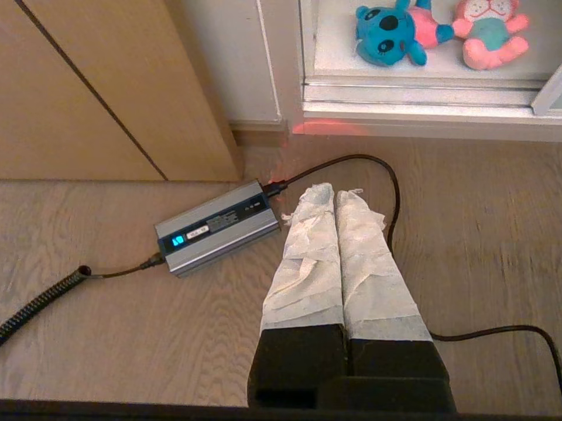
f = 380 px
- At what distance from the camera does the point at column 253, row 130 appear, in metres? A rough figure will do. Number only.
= 0.85
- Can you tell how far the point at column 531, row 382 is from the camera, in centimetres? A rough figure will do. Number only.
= 64
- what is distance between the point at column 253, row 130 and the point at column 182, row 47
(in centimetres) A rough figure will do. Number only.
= 37
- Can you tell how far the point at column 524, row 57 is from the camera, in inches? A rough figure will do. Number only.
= 32
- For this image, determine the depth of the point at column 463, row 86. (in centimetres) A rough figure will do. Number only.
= 80
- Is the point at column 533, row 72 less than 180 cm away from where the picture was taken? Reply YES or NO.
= YES
